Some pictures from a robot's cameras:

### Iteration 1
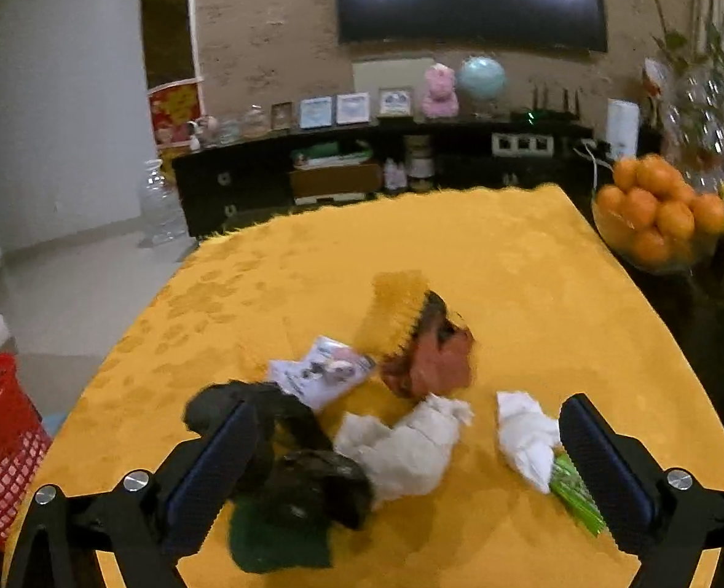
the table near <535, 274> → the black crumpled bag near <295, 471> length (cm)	34

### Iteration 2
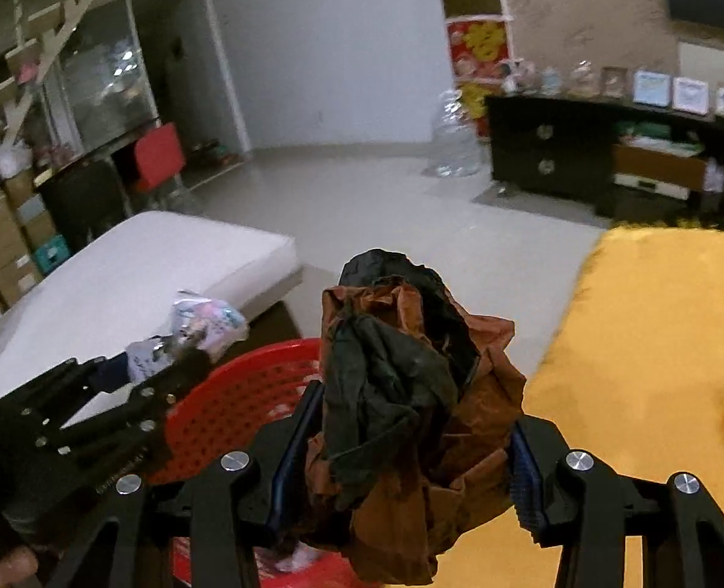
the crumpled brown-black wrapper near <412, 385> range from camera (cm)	8
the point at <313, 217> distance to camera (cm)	178

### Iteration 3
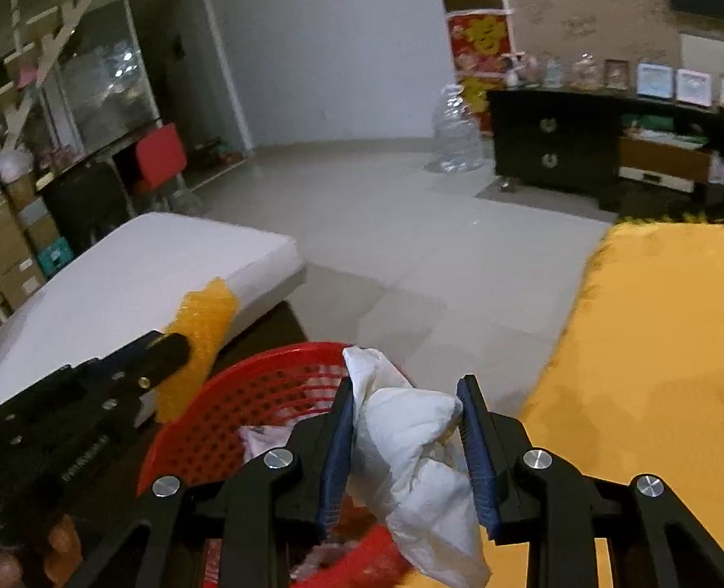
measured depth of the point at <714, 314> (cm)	25
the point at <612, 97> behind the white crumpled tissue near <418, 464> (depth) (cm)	83
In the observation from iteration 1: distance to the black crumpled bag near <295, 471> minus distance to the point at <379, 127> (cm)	-111
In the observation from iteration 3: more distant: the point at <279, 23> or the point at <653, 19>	point at <279, 23>
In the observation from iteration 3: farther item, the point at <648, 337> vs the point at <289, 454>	point at <648, 337>
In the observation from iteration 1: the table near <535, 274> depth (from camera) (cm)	39
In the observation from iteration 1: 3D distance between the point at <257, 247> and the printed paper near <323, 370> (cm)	33
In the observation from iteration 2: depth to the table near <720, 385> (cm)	20
